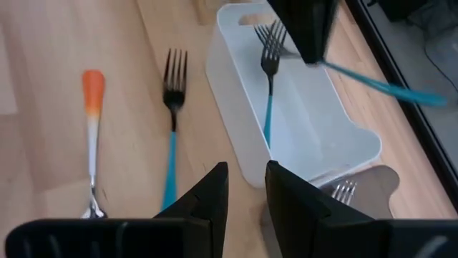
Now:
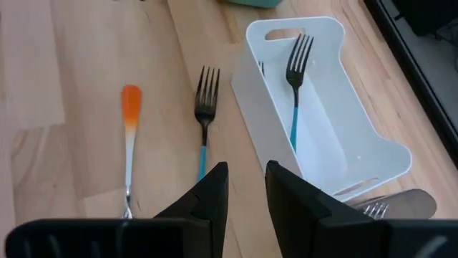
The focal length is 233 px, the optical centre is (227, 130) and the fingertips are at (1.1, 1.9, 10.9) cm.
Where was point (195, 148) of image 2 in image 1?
[164, 134]
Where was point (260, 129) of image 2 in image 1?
[232, 115]
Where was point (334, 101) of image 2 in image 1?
[308, 88]
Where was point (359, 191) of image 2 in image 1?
[333, 176]
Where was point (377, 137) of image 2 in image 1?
[351, 126]
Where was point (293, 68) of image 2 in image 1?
[268, 55]
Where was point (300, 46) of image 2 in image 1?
[275, 32]
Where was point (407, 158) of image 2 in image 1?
[378, 144]
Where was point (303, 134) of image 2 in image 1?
[277, 122]
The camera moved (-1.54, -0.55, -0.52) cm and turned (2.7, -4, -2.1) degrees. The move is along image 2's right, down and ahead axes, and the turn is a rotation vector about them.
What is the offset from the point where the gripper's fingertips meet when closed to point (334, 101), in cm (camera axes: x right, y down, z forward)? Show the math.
Same point in image 1: (308, 88)
Lens distortion: small
Without the rotation = (308, 88) rotated by (-2.7, 4, 2.1) degrees = (327, 102)
Shift in x = 327 - 334 = -7 px, too small to triangulate
Depth by eye ~ 31.6 cm
Right of the camera ~ 14.7 cm
Down from the camera ~ -3.9 cm
From the fingertips = (right, down, depth) - fingertips = (14.7, -3.9, 31.6) - (1.1, 1.9, 10.9) = (13.6, -5.8, 20.7) cm
Between the fingers? no
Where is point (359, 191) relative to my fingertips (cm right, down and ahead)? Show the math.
Same point in image 1: (333, 176)
Lens distortion: small, but the point shifts too little to triangulate reliably
Depth by eye ~ 22.6 cm
Right of the camera ~ 13.0 cm
Down from the camera ~ 6.0 cm
From the fingertips = (right, down, depth) - fingertips = (13.0, 6.0, 22.6) - (1.1, 1.9, 10.9) = (11.9, 4.1, 11.7) cm
Between the fingers? no
